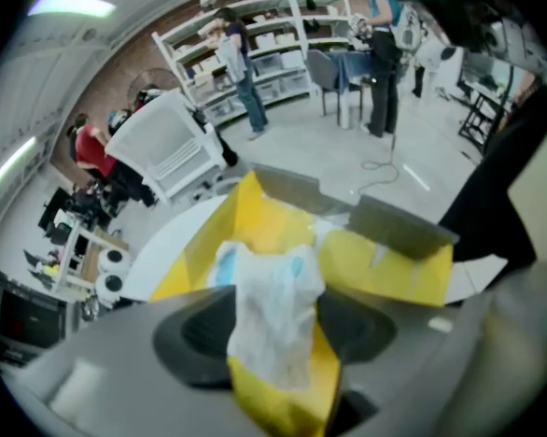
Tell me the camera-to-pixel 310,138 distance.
4.5 ft
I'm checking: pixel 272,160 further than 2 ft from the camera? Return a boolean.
True
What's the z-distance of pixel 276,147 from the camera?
4.7 ft
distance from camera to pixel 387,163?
3.1 ft
